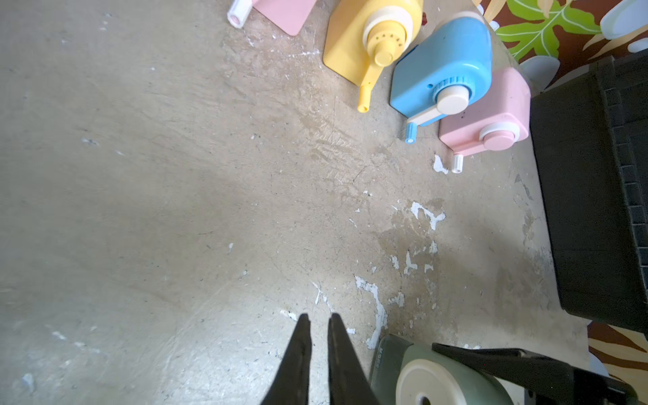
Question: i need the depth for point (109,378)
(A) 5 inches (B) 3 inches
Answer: (A)

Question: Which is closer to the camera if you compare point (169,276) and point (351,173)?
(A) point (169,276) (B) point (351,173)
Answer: (A)

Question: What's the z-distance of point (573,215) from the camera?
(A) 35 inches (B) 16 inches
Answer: (B)

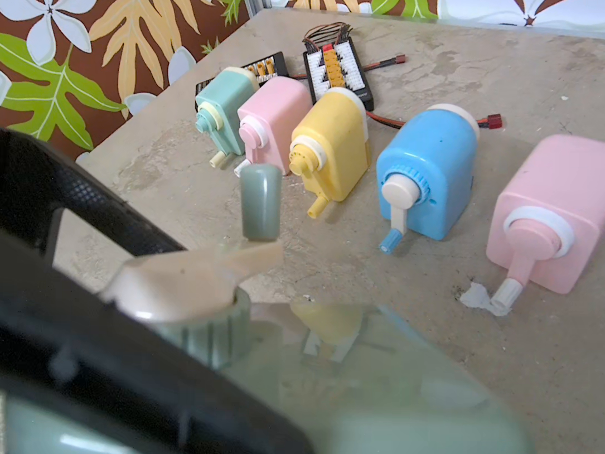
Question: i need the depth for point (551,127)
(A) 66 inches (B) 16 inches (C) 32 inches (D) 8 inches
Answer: (B)

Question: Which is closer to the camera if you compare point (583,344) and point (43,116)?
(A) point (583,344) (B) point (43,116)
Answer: (A)

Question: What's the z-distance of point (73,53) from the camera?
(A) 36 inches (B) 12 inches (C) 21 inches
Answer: (C)

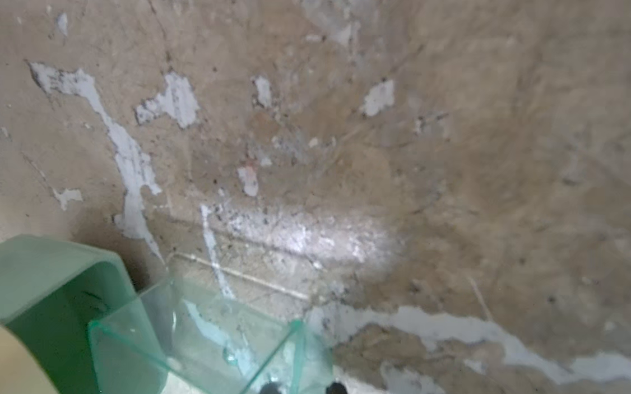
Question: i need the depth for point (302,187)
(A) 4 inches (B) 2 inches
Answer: (A)

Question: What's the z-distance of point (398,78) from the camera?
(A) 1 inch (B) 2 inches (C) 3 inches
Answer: (C)

